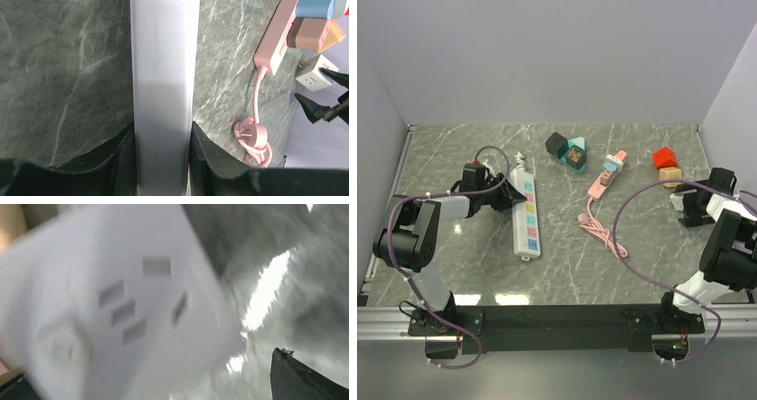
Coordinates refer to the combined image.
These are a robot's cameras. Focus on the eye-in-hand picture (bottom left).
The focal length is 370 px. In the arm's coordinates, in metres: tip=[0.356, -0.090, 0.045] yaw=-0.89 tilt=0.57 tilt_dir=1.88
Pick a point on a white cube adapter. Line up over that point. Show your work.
White cube adapter: at (110, 330)
Going straight down, the gripper lands at: (206, 313)
Error right in the image ≈ 0.003 m
Error up in the image ≈ 0.040 m (measured parallel to the ground, though from here the point appears below the landing spot)
Image right, in the arm's axes = (cos(yaw), sin(yaw)) = (cos(-0.89), sin(-0.89)) = (0.629, -0.777)
Image up, in the arm's axes = (-sin(yaw), cos(yaw)) = (0.777, 0.629)
Move = error right * image right + error up * image up = 0.003 * (0.629, -0.777) + 0.040 * (0.777, 0.629) = (0.033, 0.023) m
New position = tip + move = (0.356, -0.090) + (0.033, 0.023) = (0.389, -0.067) m
Distance to move = sqrt(0.033^2 + 0.023^2) = 0.040 m
Lined up already (within 0.02 m)? 0.040 >= 0.02, so no
